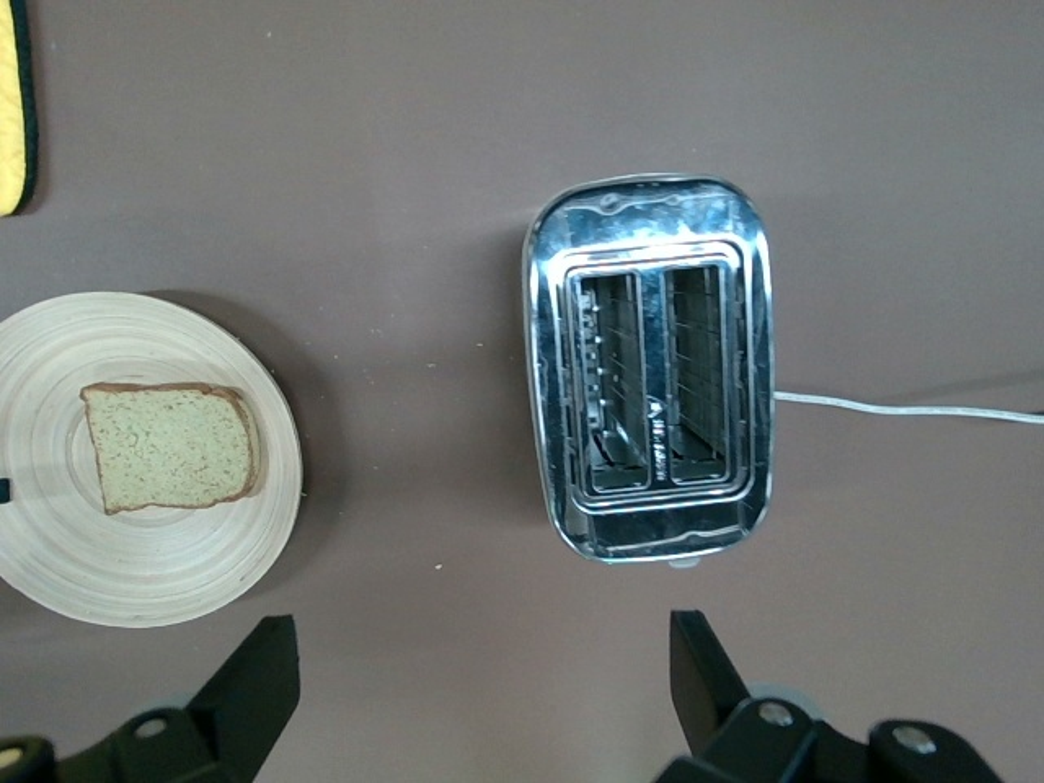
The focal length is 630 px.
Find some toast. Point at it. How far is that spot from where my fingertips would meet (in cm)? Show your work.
Where the fingertips would meet: at (484, 623), depth ≈ 16.4 cm
Toast: at (172, 446), depth ≈ 56.6 cm
Forward = object depth - fingertip depth = 56.6 - 16.4 = 40.2 cm
Right of the fingertips ≈ -30.9 cm
Down from the fingertips ≈ -1.3 cm
Total distance = sqrt(forward^2 + right^2 + down^2) = sqrt(40.2^2 + (-30.9)^2 + (-1.3)^2) = 50.7 cm
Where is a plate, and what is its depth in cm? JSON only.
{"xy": [181, 563], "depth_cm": 58.5}
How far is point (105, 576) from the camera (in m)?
0.587
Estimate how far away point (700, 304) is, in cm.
44.2
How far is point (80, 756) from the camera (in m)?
0.103
